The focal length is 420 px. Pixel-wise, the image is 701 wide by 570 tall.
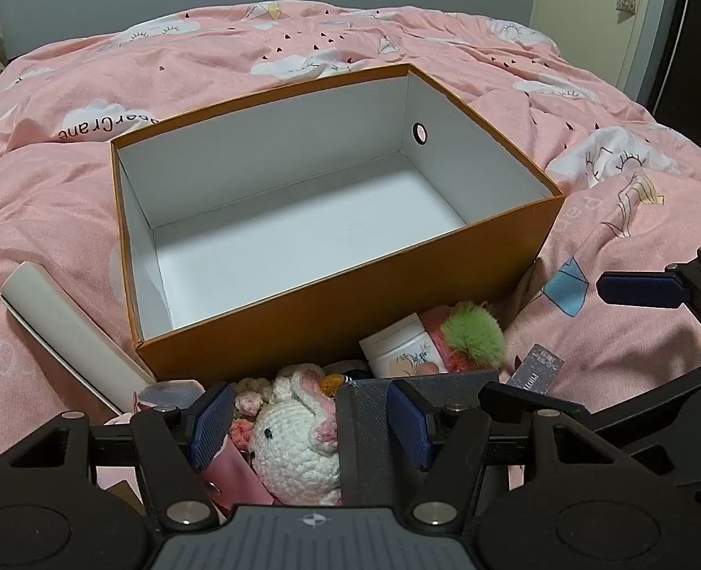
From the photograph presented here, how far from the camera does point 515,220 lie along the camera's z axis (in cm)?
26.2

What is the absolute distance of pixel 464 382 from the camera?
0.17 meters

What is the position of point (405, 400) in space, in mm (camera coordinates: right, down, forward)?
(16, 32, 115)

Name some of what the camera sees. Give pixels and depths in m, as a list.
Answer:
- white carton [69, 331]: 0.210 m
- dark case [367, 438]: 0.151 m
- bed [30, 185]: 0.324 m
- crochet toy [297, 444]: 0.183 m
- box [339, 230]: 0.388 m

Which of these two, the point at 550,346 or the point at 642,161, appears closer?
the point at 550,346

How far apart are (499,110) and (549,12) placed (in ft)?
7.44

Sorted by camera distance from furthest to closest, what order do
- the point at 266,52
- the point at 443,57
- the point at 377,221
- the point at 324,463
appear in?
the point at 443,57, the point at 266,52, the point at 377,221, the point at 324,463

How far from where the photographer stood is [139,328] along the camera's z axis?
205 mm

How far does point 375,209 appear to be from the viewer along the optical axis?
15.89 inches

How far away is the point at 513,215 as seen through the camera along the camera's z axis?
0.26m

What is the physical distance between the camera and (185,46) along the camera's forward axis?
22.79 inches

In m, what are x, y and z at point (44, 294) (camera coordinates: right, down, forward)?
(-0.182, 0.005, 0.204)

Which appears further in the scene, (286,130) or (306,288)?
(286,130)

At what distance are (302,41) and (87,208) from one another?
1.930ft

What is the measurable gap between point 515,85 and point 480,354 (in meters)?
0.69

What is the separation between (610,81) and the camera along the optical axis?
1.75 metres

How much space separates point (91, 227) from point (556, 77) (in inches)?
35.33

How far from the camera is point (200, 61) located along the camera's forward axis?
22.51 inches
